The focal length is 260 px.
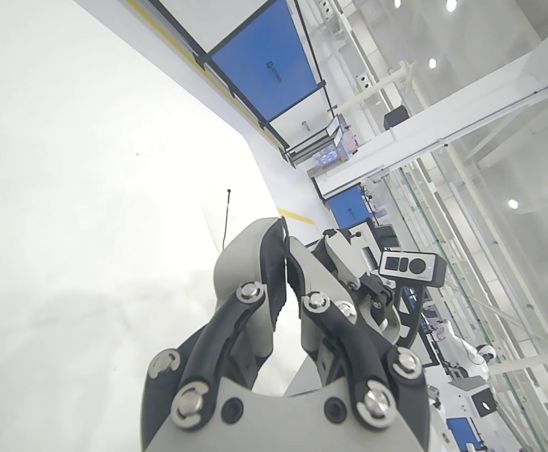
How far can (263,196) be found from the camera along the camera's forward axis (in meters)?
0.652

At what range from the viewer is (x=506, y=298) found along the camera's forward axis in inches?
157.52

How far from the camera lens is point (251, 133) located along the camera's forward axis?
284.1cm

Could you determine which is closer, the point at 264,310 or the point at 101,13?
the point at 264,310

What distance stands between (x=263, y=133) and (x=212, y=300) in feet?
10.700

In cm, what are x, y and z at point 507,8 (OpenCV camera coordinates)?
(229.5, -215.4, 228.4)

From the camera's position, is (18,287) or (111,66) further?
(111,66)

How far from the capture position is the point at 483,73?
2.875 metres

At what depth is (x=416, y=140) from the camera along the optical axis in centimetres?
292.1

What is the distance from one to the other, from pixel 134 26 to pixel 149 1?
1.059 ft

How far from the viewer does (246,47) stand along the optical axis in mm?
2219

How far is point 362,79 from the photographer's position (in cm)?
431.7

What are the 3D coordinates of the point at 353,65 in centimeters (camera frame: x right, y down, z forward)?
(138.7, -280.1, 433.8)

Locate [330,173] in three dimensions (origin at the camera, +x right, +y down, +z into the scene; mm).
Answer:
(870, -791, 3772)

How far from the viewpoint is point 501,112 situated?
8.030 ft

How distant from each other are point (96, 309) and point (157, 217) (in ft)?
0.421

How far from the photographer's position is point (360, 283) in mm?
206

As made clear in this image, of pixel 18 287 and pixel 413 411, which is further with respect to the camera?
pixel 18 287

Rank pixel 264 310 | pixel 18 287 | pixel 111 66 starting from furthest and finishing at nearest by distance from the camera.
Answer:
1. pixel 111 66
2. pixel 18 287
3. pixel 264 310

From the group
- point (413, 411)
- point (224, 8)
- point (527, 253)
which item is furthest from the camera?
point (527, 253)

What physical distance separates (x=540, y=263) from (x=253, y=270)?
4887 millimetres

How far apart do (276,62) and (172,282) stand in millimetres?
2759

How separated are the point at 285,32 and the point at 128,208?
2577 mm
